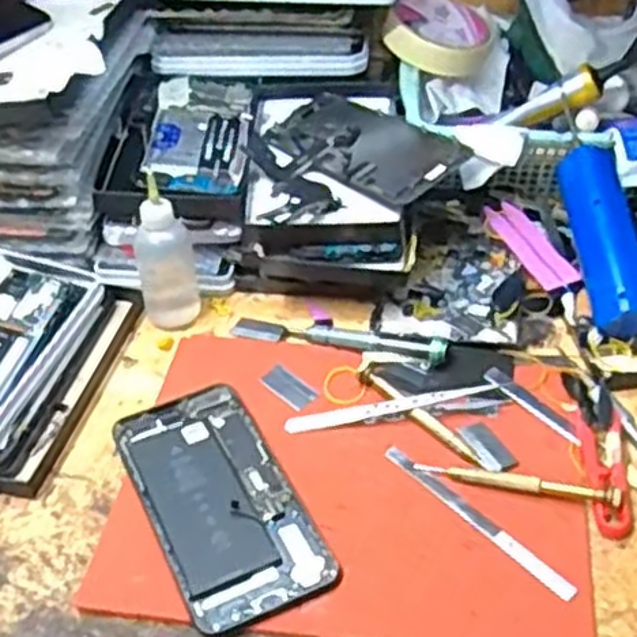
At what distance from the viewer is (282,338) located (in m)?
0.594

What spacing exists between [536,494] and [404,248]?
182 mm

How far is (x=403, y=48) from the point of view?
27.65 inches

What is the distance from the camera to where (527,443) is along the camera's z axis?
0.518 metres

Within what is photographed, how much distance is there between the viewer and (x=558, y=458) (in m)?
0.508

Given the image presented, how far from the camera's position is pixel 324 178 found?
0.623 meters

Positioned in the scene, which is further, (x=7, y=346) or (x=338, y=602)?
(x=7, y=346)

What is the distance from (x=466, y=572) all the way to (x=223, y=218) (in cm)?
29.2

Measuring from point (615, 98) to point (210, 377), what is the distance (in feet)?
1.209

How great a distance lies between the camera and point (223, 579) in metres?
0.454

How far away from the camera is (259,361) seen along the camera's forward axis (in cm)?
57.6

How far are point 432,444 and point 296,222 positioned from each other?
0.174 m

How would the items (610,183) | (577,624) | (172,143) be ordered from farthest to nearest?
(172,143) > (610,183) > (577,624)

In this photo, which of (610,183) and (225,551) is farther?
(610,183)

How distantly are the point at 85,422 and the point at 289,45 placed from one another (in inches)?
13.44

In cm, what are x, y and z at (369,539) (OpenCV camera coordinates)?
(2.7, 11.6, 47.3)

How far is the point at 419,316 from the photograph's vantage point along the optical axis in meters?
0.602

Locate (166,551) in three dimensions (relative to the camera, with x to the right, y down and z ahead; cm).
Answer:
(-7.8, 12.0, 46.7)

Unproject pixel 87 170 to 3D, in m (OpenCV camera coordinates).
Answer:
(-0.153, -0.098, 0.608)

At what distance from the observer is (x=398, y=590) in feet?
1.479

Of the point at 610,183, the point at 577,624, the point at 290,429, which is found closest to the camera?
the point at 577,624

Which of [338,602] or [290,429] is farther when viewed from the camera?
[290,429]

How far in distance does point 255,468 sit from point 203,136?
26.8cm
